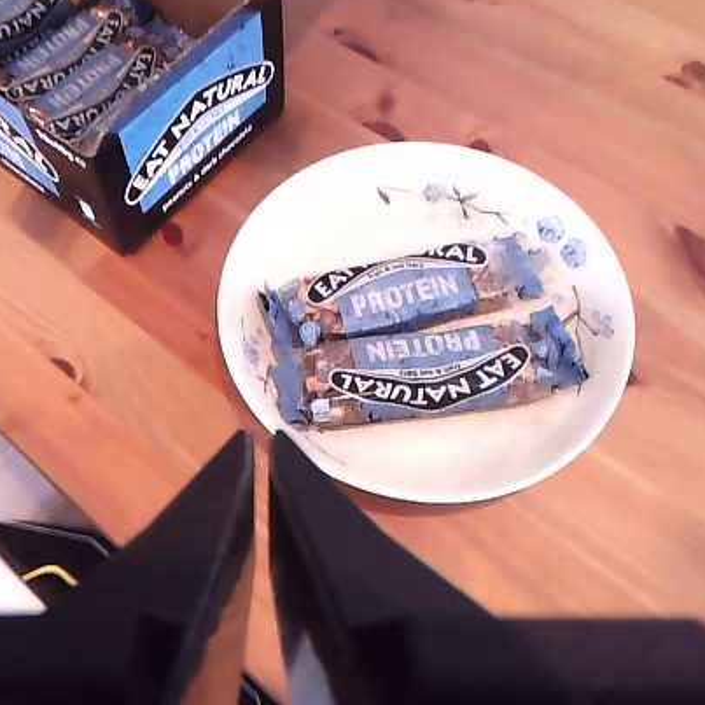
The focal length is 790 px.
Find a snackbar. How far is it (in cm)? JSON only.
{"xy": [509, 362], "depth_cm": 36.3}
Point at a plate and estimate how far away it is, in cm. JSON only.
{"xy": [378, 202], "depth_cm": 43.5}
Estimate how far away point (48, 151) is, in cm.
40.3
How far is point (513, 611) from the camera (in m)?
0.34
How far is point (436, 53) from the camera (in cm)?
51.0
